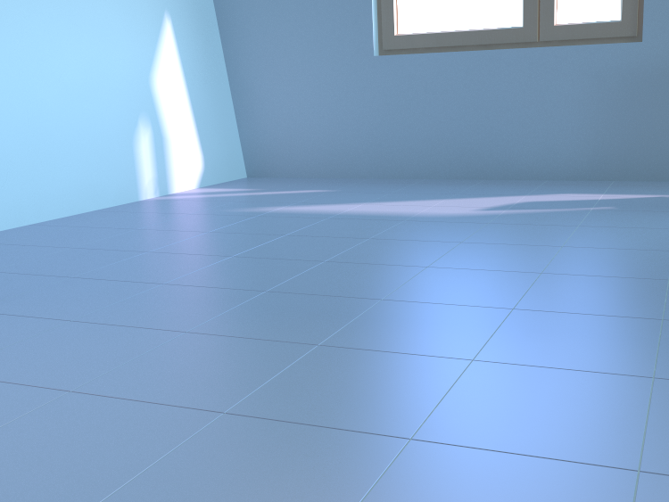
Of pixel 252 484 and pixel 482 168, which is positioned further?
pixel 482 168

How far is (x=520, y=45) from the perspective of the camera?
432cm

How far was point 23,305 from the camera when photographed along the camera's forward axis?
2.24 metres

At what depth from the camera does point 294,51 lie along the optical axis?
4.82 meters

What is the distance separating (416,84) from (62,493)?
12.2 ft

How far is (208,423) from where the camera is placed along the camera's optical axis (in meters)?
1.38

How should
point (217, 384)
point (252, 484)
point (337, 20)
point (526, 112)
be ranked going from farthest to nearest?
point (337, 20), point (526, 112), point (217, 384), point (252, 484)

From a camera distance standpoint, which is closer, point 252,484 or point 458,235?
point 252,484

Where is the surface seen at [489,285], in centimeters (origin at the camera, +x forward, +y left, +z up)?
(219, -43, -10)

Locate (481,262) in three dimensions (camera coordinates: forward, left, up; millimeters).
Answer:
(2475, -463, -37)

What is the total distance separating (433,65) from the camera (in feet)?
14.7

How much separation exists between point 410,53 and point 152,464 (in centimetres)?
373

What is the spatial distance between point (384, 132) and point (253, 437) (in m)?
3.54

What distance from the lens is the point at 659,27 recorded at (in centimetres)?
395

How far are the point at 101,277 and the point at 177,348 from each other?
83cm

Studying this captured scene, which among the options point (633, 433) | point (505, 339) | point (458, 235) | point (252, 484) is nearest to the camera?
point (252, 484)

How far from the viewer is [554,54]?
165 inches

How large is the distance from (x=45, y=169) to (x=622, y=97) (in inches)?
114

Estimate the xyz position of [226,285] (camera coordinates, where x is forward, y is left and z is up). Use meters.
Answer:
(2.34, 0.32, -0.10)

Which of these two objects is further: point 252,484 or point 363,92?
point 363,92

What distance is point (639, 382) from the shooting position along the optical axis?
1455mm

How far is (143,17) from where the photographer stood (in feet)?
14.3

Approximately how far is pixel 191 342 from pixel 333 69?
3193 mm
